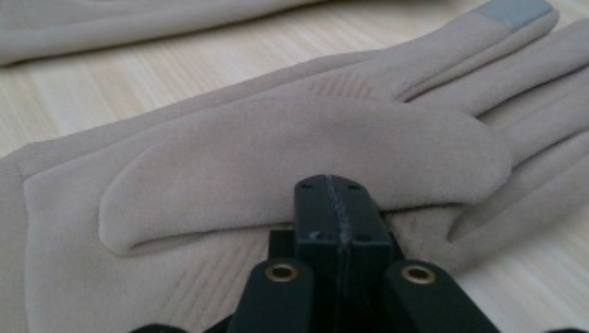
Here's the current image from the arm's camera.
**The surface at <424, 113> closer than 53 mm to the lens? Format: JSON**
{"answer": false}

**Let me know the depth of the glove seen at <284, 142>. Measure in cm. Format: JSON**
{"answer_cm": 10.4}

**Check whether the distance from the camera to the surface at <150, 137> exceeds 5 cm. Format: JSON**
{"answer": true}

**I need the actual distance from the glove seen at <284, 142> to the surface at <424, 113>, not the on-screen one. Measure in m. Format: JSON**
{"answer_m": 0.036}

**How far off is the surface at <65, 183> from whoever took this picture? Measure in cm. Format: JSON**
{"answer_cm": 10.7}

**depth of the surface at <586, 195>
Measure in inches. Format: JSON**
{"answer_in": 3.8}

